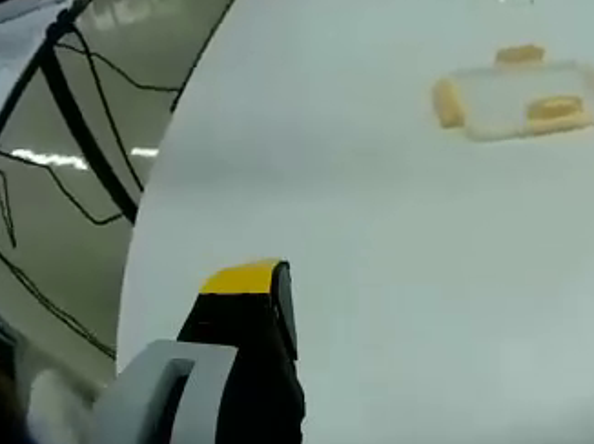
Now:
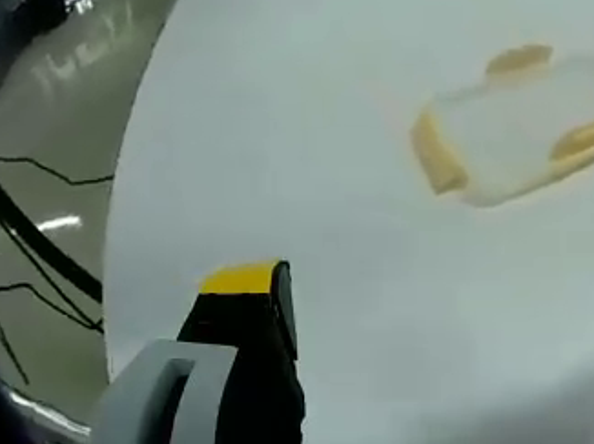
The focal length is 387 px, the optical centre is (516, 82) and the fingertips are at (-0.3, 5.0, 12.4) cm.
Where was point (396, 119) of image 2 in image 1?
[419, 79]
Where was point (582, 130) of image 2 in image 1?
[549, 100]
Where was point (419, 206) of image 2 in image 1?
[427, 135]
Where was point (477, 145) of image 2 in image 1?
[477, 103]
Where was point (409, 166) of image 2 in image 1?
[424, 108]
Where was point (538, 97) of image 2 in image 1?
[530, 83]
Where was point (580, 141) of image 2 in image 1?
[548, 108]
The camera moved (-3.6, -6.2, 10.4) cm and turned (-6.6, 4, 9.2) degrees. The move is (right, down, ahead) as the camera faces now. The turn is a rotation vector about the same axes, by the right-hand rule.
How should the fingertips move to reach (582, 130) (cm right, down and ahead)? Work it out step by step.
Same point in image 1: (549, 100)
Lens distortion: small
With the camera's turn undone = (549, 100) rotated by (6.6, -4, -9.2) degrees = (521, 52)
Parallax in y = 52 - 130 = -78 px
Pixels from centre = 52 - 82 = -30 px
Depth = (focal length · move down - pixels from centre · move ahead) / parallax = (387 · (-6.2) - (-30) · 10.4) / (-78) = (-2399.4 - (-312)) / (-78) = -2087.4 / (-78) = 26.8 cm
Right of the camera = (x - centre x) · depth / focal length = (582 - 516) · 26.8 / 387 = 4.6 cm
Down from the camera = (y - centre y) · depth / focal length = (130 - 82) · 26.8 / 387 = 3.3 cm
From the fingertips = (right, down, depth) - fingertips = (4.6, 3.3, 26.8) - (-0.3, 5.0, 12.4) = (4.9, -1.7, 14.4) cm
Would closing now pinch that exact spot? no
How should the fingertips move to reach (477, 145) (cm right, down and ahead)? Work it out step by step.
Same point in image 1: (477, 103)
Lens distortion: small
With the camera's turn undone = (477, 103) rotated by (6.6, -4, -9.2) degrees = (450, 67)
Parallax in y = 67 - 145 = -78 px
Pixels from centre = 67 - 82 = -15 px
Depth = (focal length · move down - pixels from centre · move ahead) / parallax = (387 · (-6.2) - (-15) · 10.4) / (-78) = (-2399.4 - (-156)) / (-78) = -2243.4 / (-78) = 28.8 cm
Right of the camera = (x - centre x) · depth / focal length = (477 - 516) · 28.8 / 387 = -2.9 cm
Down from the camera = (y - centre y) · depth / focal length = (145 - 82) · 28.8 / 387 = 4.7 cm
From the fingertips = (right, down, depth) - fingertips = (-2.9, 4.7, 28.8) - (-0.3, 5.0, 12.4) = (-2.6, -0.3, 16.4) cm
Would closing now pinch that exact spot? no
